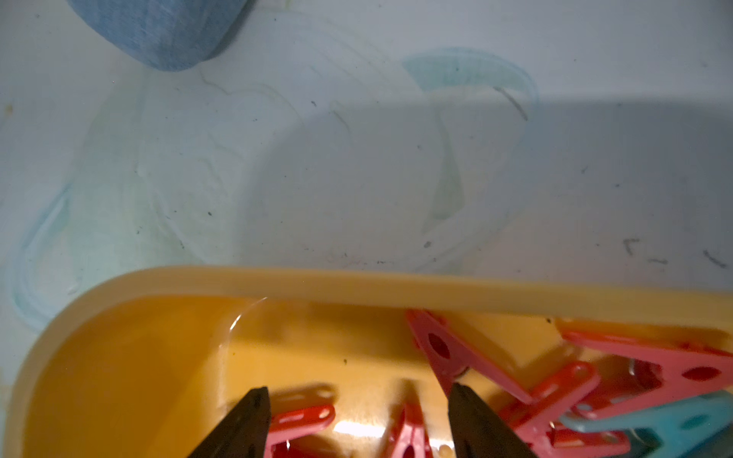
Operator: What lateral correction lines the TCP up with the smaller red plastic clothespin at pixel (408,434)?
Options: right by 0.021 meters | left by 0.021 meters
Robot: right by 0.021 meters
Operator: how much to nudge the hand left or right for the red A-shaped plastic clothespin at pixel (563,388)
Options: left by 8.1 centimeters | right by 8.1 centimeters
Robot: right by 8.1 centimeters
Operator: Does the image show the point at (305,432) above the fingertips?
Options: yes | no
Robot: no
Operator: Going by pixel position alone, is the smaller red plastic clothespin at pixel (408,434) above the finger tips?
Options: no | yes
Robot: no
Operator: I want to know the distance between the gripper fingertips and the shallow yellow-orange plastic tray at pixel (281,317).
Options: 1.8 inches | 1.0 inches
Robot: 1.8 inches
